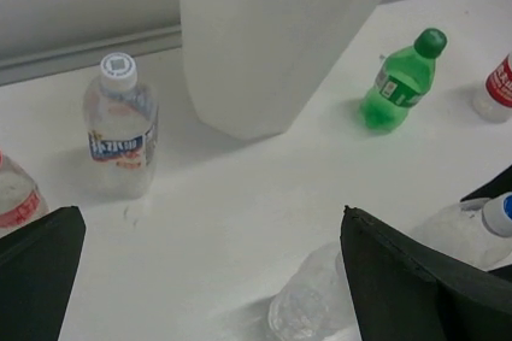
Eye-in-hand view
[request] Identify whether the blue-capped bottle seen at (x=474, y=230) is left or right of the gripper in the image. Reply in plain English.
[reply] Right for the blue-capped bottle seen at (x=474, y=230).
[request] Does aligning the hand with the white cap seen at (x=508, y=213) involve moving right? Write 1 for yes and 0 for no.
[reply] 1
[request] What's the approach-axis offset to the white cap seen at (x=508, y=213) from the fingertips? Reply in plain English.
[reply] The white cap seen at (x=508, y=213): 116 mm.
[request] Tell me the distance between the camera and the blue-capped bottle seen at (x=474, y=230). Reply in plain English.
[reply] Roughly 378 mm.
